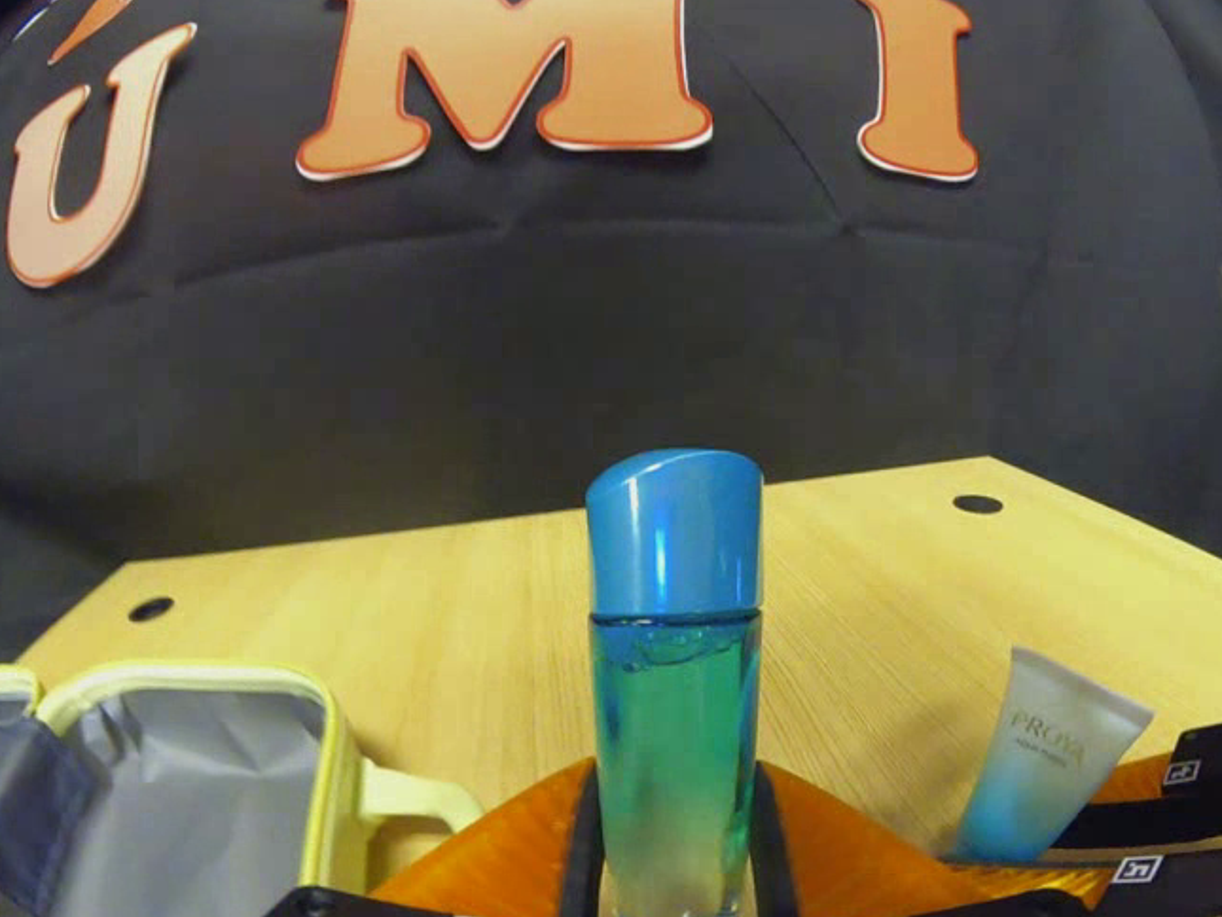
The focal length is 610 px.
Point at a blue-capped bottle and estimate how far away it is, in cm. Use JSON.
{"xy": [671, 506], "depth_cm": 11.2}
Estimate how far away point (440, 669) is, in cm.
40.0
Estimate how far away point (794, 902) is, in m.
0.079
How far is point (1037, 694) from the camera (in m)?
0.165
